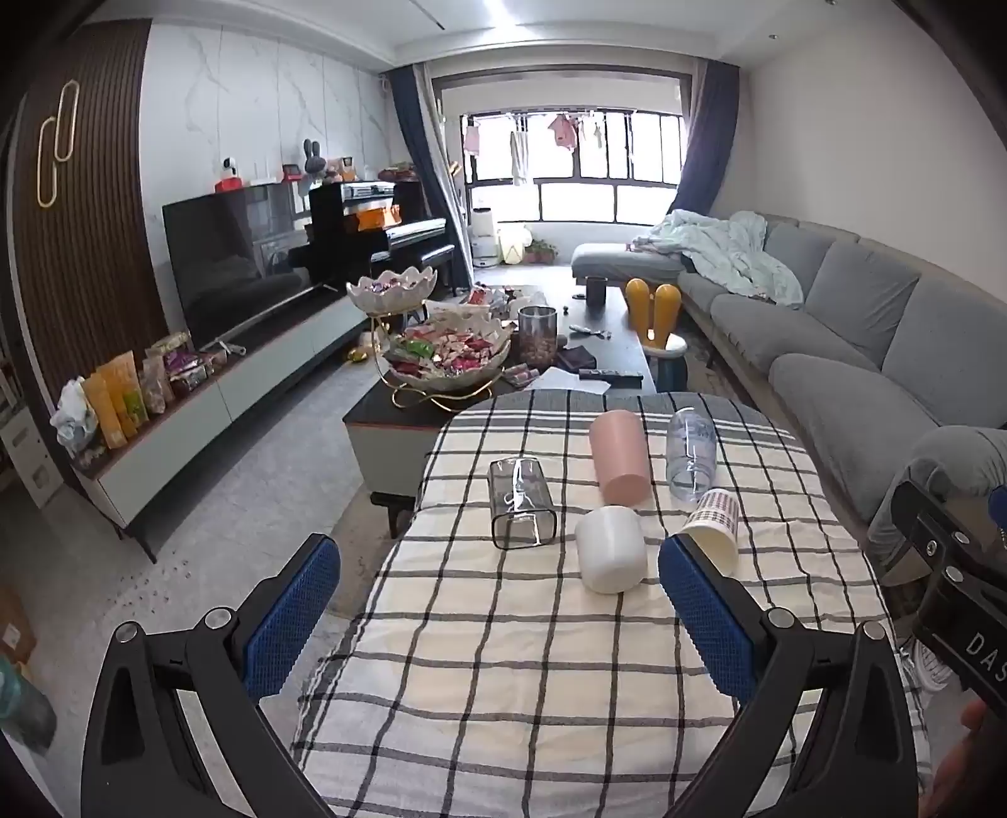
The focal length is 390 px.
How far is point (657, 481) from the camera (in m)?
0.47
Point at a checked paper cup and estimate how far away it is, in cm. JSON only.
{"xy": [711, 525], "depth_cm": 31.7}
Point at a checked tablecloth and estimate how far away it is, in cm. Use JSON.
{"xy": [503, 660], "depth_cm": 29.4}
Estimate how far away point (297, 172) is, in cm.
175.2
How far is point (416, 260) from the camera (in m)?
2.57
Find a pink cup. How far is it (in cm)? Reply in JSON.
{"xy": [619, 457], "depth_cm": 43.4}
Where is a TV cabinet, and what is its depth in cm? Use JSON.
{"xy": [188, 403], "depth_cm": 108.5}
